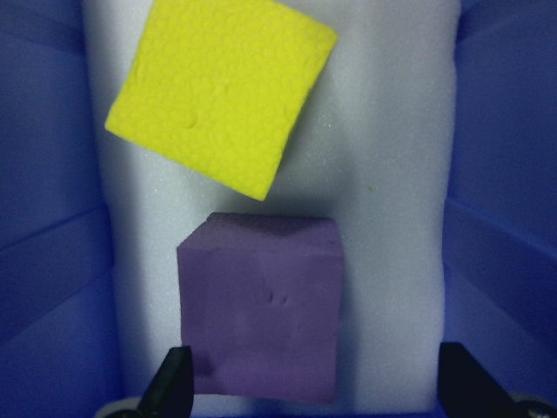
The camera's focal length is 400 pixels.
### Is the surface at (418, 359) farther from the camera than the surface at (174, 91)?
Yes

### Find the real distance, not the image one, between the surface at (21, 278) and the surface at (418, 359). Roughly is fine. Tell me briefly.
It's about 187mm.

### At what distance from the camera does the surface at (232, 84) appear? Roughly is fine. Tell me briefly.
Depth: 140mm.

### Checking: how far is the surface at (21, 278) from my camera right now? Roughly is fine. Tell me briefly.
Looks like 147mm.

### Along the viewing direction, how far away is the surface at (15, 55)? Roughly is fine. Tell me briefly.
I'd say 146mm.

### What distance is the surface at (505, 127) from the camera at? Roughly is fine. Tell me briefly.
Approximately 148mm.

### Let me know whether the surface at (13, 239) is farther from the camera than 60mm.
Yes

